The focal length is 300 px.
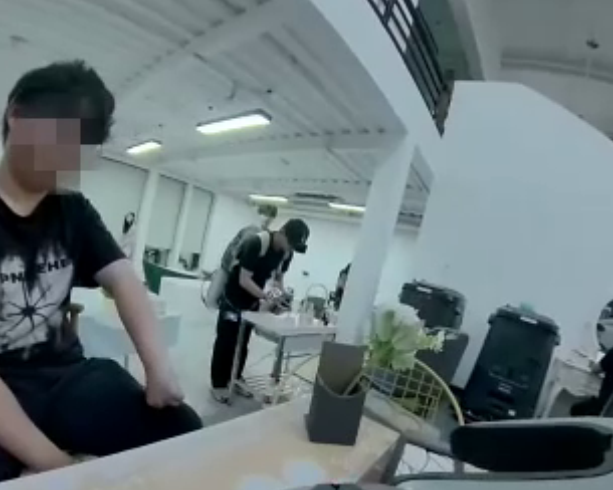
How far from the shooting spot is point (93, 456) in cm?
46.4

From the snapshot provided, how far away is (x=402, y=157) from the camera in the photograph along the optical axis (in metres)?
2.838

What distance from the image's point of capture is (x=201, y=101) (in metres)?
3.588

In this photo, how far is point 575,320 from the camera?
7.216 ft

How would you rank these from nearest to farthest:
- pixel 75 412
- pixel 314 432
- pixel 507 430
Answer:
pixel 507 430 → pixel 314 432 → pixel 75 412

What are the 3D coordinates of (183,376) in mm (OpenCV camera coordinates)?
(-1082, 1075, 2350)

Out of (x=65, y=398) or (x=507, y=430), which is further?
(x=65, y=398)

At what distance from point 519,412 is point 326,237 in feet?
14.736

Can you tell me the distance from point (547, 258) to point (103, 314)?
143.94 inches

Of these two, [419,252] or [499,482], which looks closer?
[499,482]

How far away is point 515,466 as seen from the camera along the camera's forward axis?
0.116 meters

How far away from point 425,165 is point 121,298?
3325 mm

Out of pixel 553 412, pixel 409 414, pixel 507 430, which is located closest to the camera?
pixel 507 430

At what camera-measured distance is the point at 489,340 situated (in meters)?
2.114

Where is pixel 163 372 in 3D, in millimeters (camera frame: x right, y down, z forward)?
(-325, 266, 603)

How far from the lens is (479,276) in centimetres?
276.5

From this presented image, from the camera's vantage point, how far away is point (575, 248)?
238.3 centimetres

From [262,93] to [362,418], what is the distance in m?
3.385

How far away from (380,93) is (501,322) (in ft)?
6.671

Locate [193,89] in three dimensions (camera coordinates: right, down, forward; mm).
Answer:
(-1220, -1754, 3311)

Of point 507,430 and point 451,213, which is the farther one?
point 451,213

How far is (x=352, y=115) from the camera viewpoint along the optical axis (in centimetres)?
329.1

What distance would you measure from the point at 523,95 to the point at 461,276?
7.637 feet
